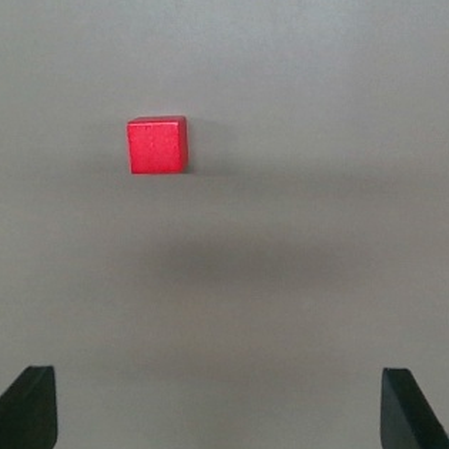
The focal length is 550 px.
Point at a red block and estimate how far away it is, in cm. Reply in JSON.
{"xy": [157, 144], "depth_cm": 51.7}
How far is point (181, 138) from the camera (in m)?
0.53
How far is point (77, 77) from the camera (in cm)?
55.4
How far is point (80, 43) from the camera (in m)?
0.55
